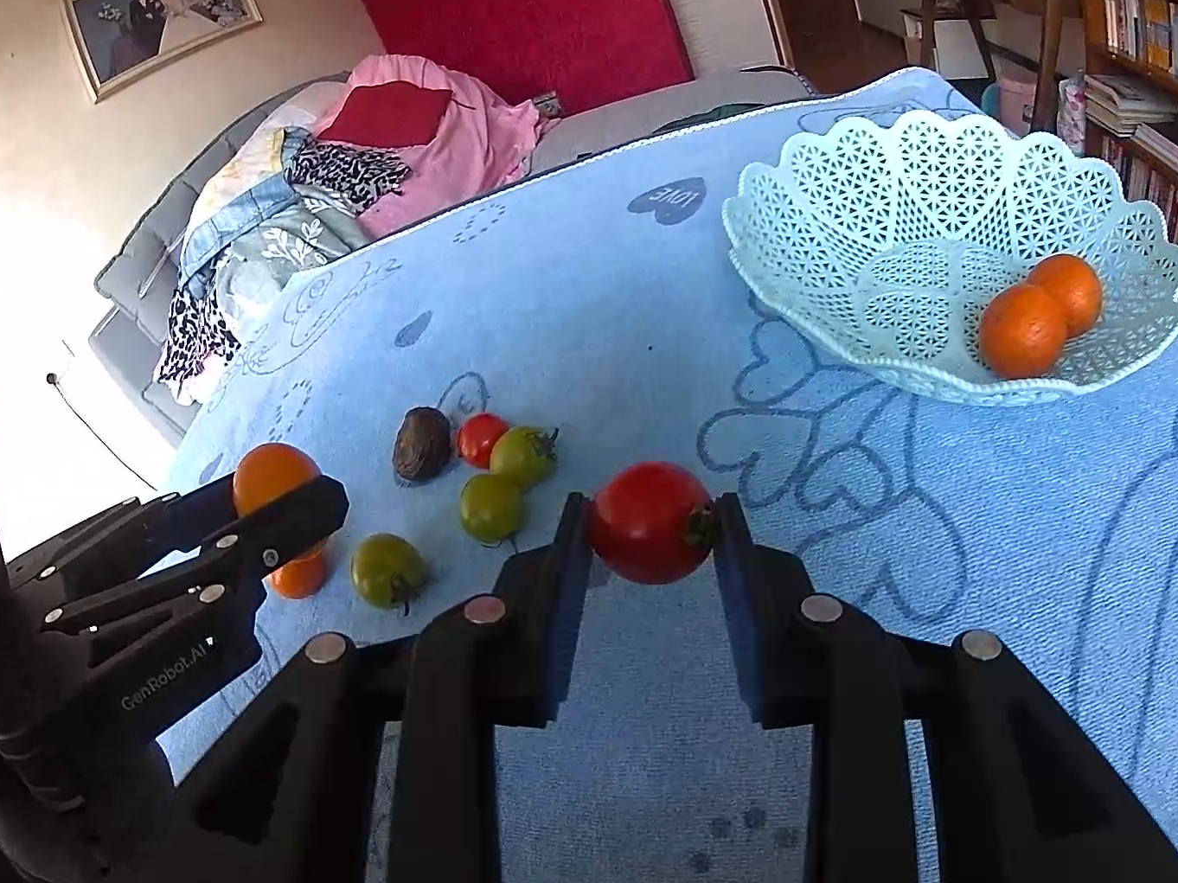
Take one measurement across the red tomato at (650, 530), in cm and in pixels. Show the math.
True size ≈ 2.7 cm
Endpoints: (646, 583), (656, 463)
Size in the image = √((656 − 646)² + (583 − 463)²) = 120 px
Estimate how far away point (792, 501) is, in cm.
19.0
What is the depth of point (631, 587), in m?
0.19
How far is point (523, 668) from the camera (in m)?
0.07
